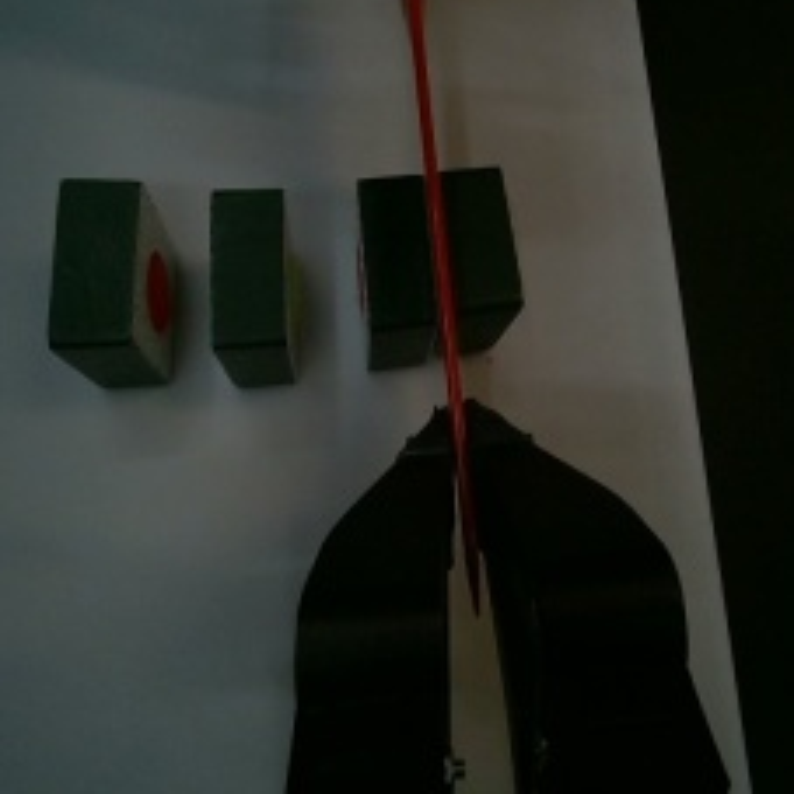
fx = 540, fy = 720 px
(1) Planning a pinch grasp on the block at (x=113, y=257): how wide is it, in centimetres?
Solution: Roughly 3.2 cm.
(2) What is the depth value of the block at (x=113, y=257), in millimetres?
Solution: Roughly 139 mm.
